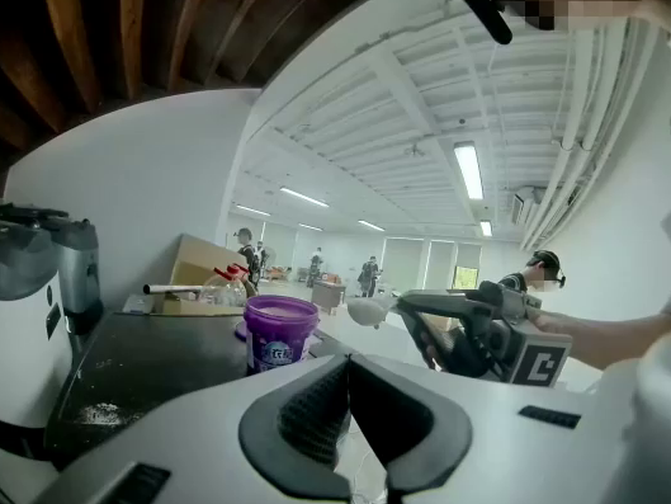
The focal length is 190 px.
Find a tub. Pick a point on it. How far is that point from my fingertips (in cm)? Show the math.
Where the fingertips would meet: pixel (359, 350), depth ≈ 11.0 cm
Tub: pixel (280, 334), depth ≈ 34.2 cm
Ahead = object depth - fingertip depth = 34.2 - 11.0 = 23.2 cm
Right of the fingertips ≈ -13.3 cm
Down from the fingertips ≈ 8.4 cm
Distance = √(ahead² + right² + down²) = √(23.2² + (-13.3)² + 8.4²) = 28.0 cm
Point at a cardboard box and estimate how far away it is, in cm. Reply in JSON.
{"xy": [201, 273], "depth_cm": 115.0}
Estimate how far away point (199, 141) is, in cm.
109.8
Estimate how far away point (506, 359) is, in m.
0.130
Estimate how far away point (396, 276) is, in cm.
500.7
